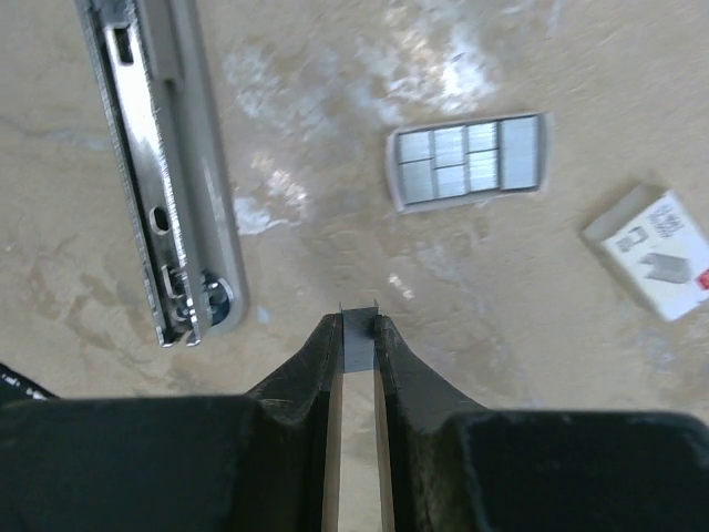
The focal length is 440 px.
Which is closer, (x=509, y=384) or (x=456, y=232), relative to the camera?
(x=456, y=232)

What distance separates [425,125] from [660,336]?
0.504 ft

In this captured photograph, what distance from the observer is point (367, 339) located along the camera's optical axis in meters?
0.148

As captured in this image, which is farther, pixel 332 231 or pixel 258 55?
pixel 332 231

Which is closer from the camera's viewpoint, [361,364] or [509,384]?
[361,364]

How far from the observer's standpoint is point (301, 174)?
0.573 feet

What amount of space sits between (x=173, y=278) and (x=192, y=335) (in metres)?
0.024

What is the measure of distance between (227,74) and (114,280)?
10.3cm

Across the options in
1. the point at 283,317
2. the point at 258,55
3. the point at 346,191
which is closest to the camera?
the point at 258,55

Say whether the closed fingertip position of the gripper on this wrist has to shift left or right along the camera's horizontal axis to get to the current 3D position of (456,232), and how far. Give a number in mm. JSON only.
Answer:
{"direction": "right", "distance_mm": 41}

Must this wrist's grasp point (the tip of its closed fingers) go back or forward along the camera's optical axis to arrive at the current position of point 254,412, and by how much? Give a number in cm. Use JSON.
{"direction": "back", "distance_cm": 11.0}

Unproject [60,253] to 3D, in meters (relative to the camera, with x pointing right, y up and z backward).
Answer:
(-0.131, 0.008, -0.186)

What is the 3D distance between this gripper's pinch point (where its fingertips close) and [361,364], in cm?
1.7

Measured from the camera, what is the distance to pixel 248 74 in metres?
0.160

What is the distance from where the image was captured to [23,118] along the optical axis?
164 millimetres

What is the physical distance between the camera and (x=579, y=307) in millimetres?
201

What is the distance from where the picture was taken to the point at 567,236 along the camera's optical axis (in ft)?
0.614

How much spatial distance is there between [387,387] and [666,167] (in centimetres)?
16.4

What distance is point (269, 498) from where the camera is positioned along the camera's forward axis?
0.049 metres

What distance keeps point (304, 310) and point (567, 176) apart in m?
0.126

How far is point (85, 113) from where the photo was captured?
164 millimetres

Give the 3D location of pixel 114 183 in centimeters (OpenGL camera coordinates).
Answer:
(-10.0, 3.6, -17.5)

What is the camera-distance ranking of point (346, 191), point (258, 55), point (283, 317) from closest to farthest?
point (258, 55)
point (346, 191)
point (283, 317)

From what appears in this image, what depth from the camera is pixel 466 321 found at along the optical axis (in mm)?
203

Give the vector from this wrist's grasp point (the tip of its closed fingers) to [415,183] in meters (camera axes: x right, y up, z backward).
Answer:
(0.022, 0.053, -0.021)

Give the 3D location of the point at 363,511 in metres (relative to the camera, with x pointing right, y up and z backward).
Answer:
(0.000, -0.140, -0.254)
